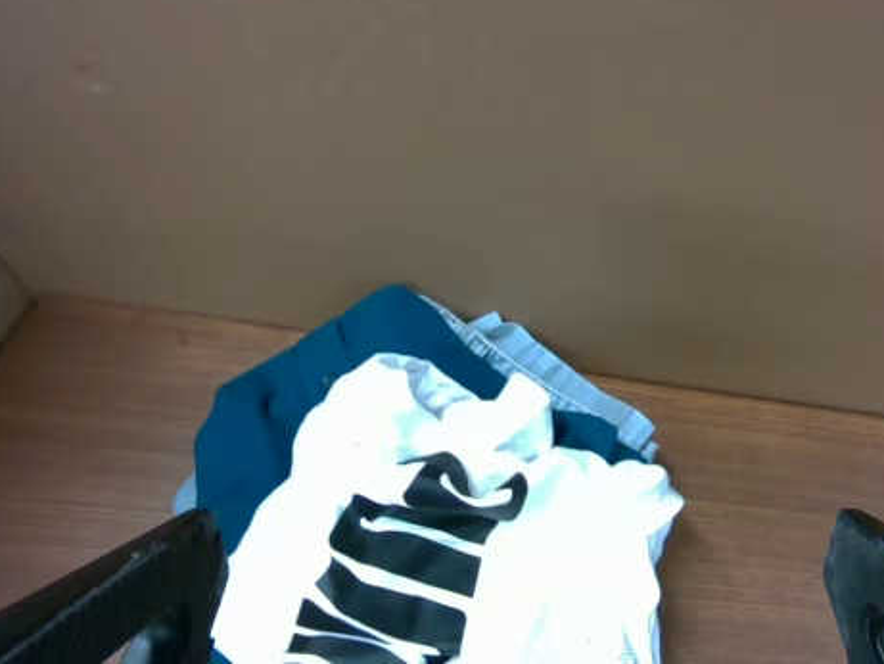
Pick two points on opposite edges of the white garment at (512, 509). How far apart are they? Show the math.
Actual size: about 24.1 cm
Edges: (259, 509), (679, 509)
Apparent size = 679 - 259 = 420 px
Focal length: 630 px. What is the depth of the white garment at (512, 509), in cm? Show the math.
Distance = focal length * actual size / apparent size = 630 * 24.1 / 420 = 36.1 cm
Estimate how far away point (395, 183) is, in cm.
38.6
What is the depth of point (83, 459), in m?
0.473
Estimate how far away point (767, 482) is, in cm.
49.8
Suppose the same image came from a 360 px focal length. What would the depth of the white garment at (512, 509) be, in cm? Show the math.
Distance = focal length * actual size / apparent size = 360 * 24.1 / 420 = 20.7 cm
